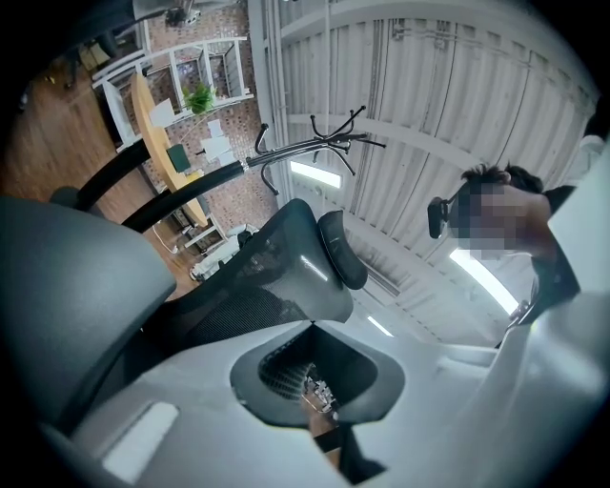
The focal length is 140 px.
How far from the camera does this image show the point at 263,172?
1.476ft

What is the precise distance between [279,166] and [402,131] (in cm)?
248.7

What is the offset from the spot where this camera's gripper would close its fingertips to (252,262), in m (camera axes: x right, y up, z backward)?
(-0.137, 0.015, -0.203)

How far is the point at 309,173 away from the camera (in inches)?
84.76

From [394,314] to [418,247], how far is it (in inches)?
77.30

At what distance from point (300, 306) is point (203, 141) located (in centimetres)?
114.2

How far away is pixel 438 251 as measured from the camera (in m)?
1.704

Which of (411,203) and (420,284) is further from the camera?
(420,284)

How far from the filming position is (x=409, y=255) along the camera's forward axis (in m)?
2.108

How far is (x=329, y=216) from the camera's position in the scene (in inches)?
18.73

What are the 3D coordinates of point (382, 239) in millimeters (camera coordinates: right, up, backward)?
(1291, 108, -2373)

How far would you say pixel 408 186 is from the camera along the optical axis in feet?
5.342

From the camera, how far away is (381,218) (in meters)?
2.252

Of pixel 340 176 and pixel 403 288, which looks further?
pixel 403 288

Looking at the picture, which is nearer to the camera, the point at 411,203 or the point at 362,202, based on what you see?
the point at 411,203

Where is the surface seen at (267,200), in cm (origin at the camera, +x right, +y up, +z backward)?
(-103.6, 112.2, -340.2)

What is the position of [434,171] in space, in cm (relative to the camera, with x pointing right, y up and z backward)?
(147.2, 88.4, -126.7)

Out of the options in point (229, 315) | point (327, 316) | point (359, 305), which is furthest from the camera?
point (359, 305)

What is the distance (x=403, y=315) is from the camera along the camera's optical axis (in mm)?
2863

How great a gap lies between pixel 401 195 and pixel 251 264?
2.186 m

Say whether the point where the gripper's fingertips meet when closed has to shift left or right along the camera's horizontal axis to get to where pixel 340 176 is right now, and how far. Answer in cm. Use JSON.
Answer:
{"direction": "right", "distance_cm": 40.7}

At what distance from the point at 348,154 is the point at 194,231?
3206 mm

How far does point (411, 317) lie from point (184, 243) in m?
5.039

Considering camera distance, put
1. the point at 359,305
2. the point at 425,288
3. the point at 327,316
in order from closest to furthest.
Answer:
1. the point at 327,316
2. the point at 425,288
3. the point at 359,305

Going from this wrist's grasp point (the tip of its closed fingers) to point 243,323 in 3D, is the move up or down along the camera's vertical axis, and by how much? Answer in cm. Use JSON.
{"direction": "down", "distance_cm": 11.9}

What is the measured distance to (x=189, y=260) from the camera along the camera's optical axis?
199.1 cm

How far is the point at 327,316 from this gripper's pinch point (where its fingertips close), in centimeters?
42.3
